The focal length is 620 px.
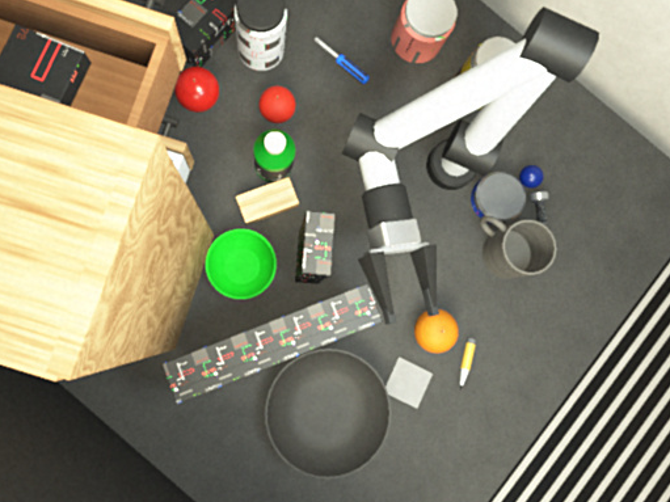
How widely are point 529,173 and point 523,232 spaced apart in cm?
9.9

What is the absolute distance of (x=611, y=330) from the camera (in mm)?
1066

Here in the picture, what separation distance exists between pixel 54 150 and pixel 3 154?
3.7 cm

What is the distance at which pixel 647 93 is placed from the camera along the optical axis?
3.615ft

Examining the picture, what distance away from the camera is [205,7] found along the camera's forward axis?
0.98 m

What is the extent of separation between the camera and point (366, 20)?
3.547 feet

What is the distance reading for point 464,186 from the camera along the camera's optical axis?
3.498ft

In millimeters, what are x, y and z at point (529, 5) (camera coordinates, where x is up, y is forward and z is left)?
(440, 1119, -347)

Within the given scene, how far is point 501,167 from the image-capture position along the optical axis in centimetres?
107.8

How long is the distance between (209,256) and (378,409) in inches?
14.13

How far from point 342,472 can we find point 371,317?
27.7 centimetres

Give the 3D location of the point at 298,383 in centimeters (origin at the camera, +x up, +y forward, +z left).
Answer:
(-21.0, 98.7, 5.9)

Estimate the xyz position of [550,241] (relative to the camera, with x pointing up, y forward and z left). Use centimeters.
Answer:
(1.5, 98.7, -33.7)

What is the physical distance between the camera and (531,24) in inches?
29.48

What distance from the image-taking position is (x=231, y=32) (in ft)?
3.42

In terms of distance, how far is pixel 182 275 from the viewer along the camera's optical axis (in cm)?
81.5
